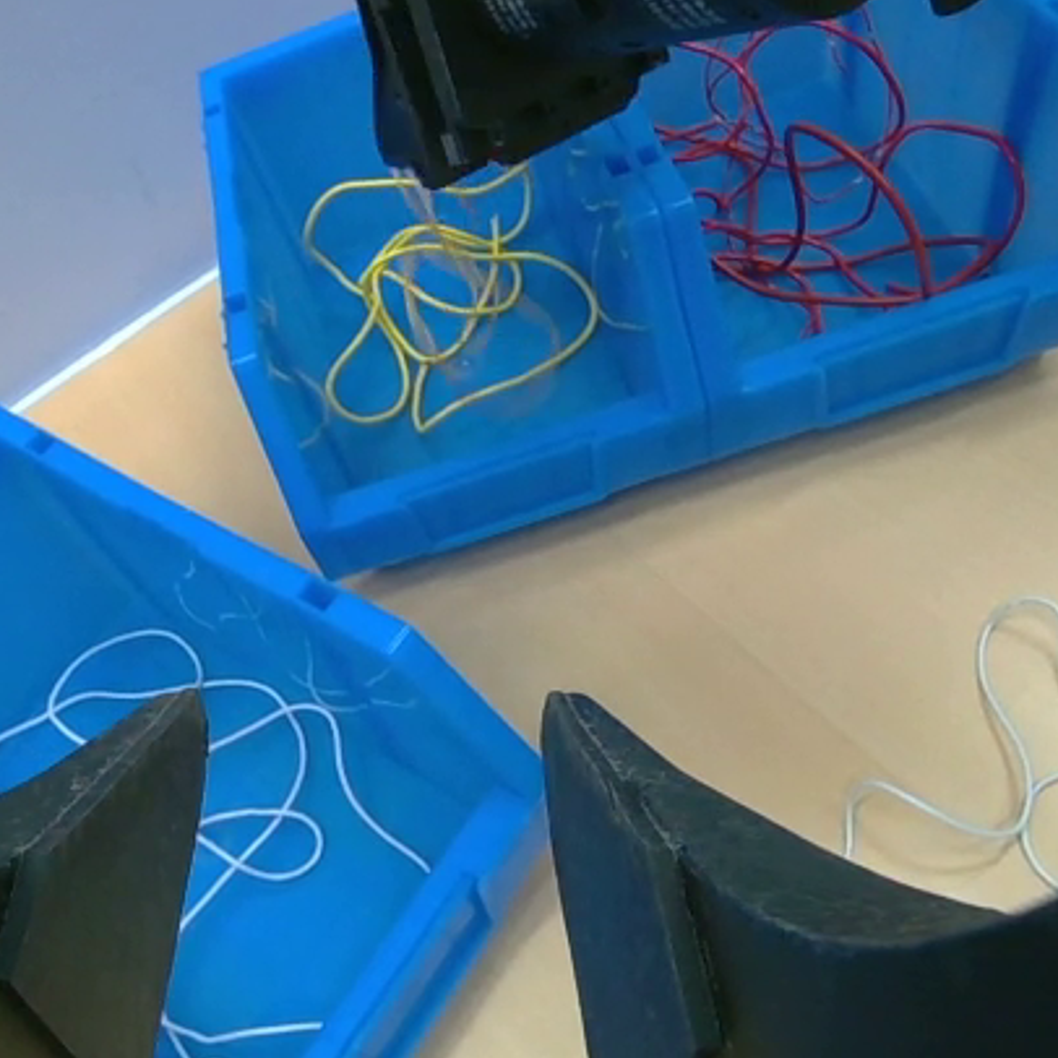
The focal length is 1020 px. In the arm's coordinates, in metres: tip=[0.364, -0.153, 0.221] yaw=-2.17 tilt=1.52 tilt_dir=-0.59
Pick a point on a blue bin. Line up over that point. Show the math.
Blue bin: pixel (24, 556)
Where the gripper would land: (586, 1033)
Gap right in the picture ~ -0.186 m
Gap up in the picture ~ 0.169 m
Picture right, in the arm's axes = (cos(yaw), sin(yaw)) = (cos(-2.17), sin(-2.17)) = (-0.564, -0.826)
Picture up, in the arm's axes = (-sin(yaw), cos(yaw)) = (0.826, -0.564)
Move = gap right * picture right + gap up * picture up = -0.186 * (-0.564, -0.826) + 0.169 * (0.826, -0.564) = (0.244, 0.058) m
Target = tip + move = (0.364, -0.153) + (0.244, 0.058) = (0.608, -0.095) m
Length of the move = sqrt(0.244**2 + 0.058**2) = 0.251 m
Lined up before the move (within 0.02 m)? 0.251 >= 0.02, so no
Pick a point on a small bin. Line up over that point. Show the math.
Small bin: pixel (1033, 69)
Where the gripper would land: (586, 1033)
Gap right in the picture ~ 0.199 m
Gap up in the picture ~ 0.273 m
Picture right, in the arm's axes = (cos(yaw), sin(yaw)) = (cos(-2.17), sin(-2.17)) = (-0.564, -0.826)
Picture up, in the arm's axes = (-sin(yaw), cos(yaw)) = (0.826, -0.564)
Move = gap right * picture right + gap up * picture up = 0.199 * (-0.564, -0.826) + 0.273 * (0.826, -0.564) = (0.113, -0.318) m
Target = tip + move = (0.364, -0.153) + (0.113, -0.318) = (0.477, -0.471) m
Length of the move = sqrt(0.113**2 + (-0.318)**2) = 0.337 m
Lined up before the move (within 0.02 m)? 0.337 >= 0.02, so no
